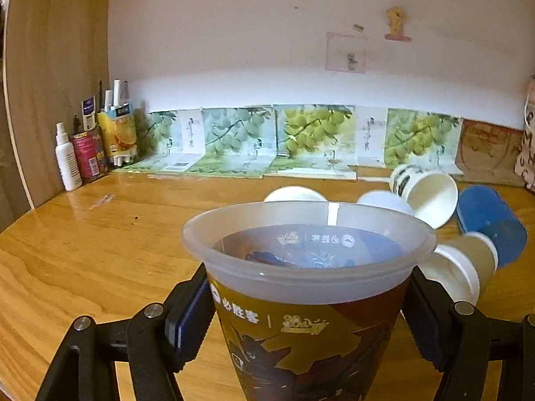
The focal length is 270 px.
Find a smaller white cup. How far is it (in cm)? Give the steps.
Pixel: (379, 198)
Edges: (362, 194), (410, 205)
Size in the image = sqrt((410 - 362)**2 + (205 - 194)**2) = 49 px
Physical size ~ 5.0 cm
Depth = focal length * physical size / size in the image = 270 * 5.0 / 49 = 27.6 cm
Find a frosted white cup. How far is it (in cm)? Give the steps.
Pixel: (289, 192)
Edges: (268, 193), (319, 193)
Size in the image = 319 - 268 = 51 px
Physical size ~ 4.6 cm
Depth = focal length * physical size / size in the image = 270 * 4.6 / 51 = 24.4 cm
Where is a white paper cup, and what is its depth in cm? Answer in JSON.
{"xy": [448, 266], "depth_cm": 15.6}
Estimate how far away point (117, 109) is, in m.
0.438
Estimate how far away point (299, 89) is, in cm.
47.4
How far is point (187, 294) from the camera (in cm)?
8.0
